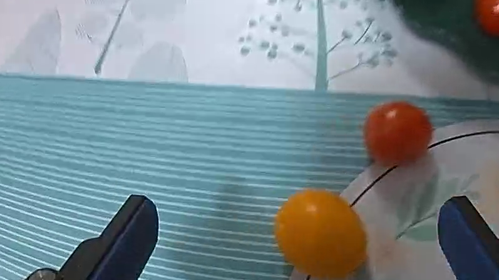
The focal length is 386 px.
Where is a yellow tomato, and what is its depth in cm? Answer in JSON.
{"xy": [320, 241], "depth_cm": 12.6}
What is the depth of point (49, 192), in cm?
16.4
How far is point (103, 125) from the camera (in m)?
0.183
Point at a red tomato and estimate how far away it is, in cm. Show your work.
Position in the image: (397, 131)
Endpoints: (392, 101), (403, 165)
Apparent span = sqrt((403 - 392)^2 + (165 - 101)^2) = 65 px
Actual span: about 2.7 cm
Distance = focal length * actual span / apparent span = 386 * 2.7 / 65 = 16.0 cm
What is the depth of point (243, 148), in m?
0.174
